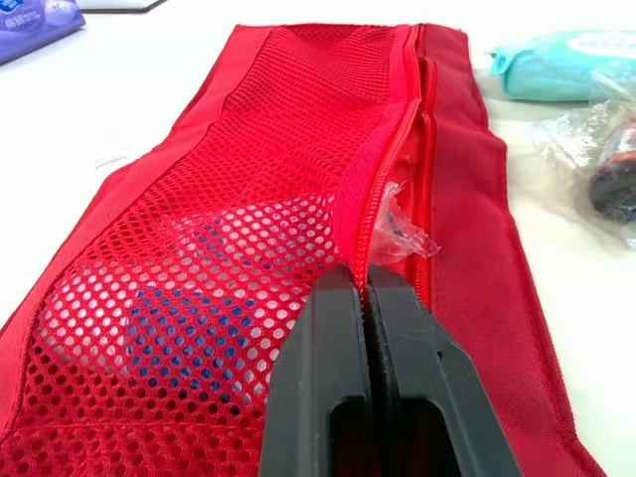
> What depth would a depth sensor at the camera report for the spot at pixel (x=569, y=451) in centimeters? No need to be exact.
approx. 9 cm
> What depth would a depth sensor at the camera report for the spot at pixel (x=101, y=26) in centimeters? No need to be exact.
approx. 41 cm
> What depth would a depth sensor at the camera report for the spot at pixel (x=631, y=190) in centimeters? No need to be exact.
approx. 14 cm
> What depth would a depth sensor at the camera report for the spot at pixel (x=17, y=352) in centimeters? No need to be exact.
approx. 11 cm
> What depth would a depth sensor at the camera report for the spot at pixel (x=259, y=336) in centimeters? No need to be exact.
approx. 10 cm
> What depth would a depth sensor at the camera report for the spot at pixel (x=526, y=317) in centimeters? No need to be exact.
approx. 12 cm
